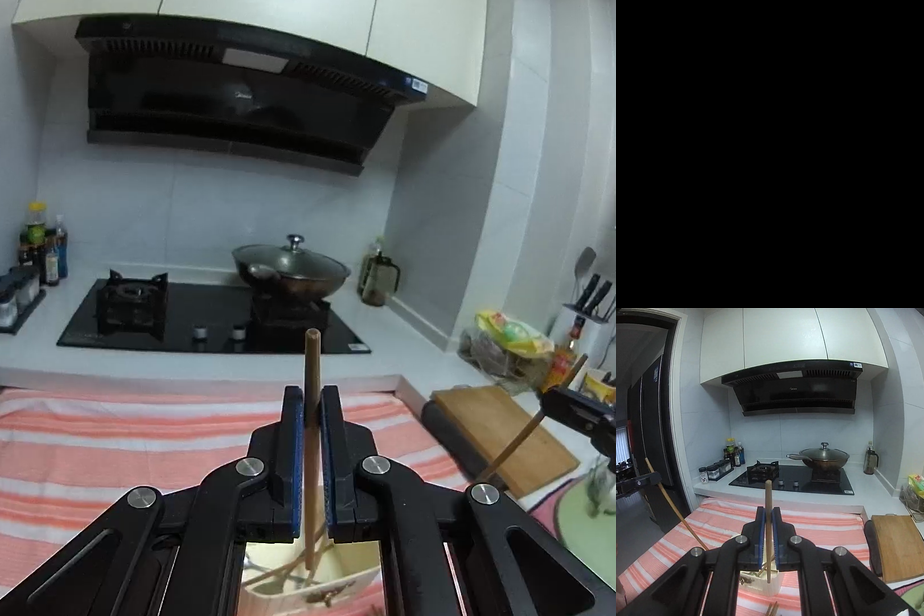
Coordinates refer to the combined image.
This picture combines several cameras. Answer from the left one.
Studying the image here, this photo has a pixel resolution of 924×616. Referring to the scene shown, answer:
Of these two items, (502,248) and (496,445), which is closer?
(496,445)

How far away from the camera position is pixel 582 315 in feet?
2.292

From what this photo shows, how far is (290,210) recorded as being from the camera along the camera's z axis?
3.844ft

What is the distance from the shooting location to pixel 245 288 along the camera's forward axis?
1.149 meters

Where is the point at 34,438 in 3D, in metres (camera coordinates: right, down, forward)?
(-0.459, 0.221, 0.428)

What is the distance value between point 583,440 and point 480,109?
3.034ft

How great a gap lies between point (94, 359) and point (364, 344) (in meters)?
0.645

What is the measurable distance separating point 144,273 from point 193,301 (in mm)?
240

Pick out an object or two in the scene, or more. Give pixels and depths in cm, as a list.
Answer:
- cream utensil box (311, 590): 24.4 cm
- striped cloth (112, 442): 49.0 cm

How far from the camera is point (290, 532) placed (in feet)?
0.222

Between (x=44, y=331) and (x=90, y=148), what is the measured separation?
60.3 cm

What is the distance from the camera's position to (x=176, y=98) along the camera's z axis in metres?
0.768

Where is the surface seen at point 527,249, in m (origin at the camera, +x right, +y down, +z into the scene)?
(0.657, -0.176, 0.898)

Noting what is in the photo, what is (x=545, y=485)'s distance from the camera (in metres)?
0.455

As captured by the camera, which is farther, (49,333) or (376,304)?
(376,304)

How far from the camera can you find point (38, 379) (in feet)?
1.695

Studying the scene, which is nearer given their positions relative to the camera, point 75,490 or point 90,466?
point 75,490

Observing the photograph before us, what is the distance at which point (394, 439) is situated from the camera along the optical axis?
2.124ft
